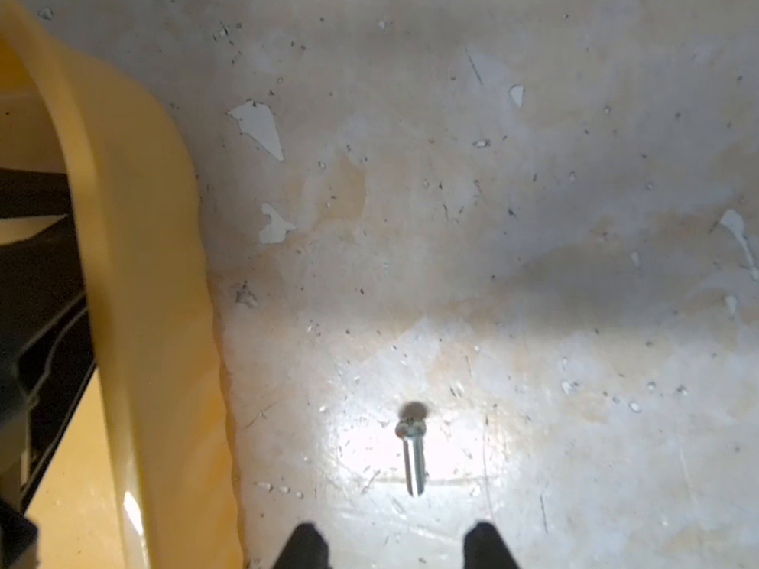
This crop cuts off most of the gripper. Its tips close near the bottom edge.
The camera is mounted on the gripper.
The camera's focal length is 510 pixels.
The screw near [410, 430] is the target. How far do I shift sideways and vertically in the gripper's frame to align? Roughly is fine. It's 0.01 m right and 0.03 m down.
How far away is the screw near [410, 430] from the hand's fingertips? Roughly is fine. Around 0.07 m to the screw near [410, 430].
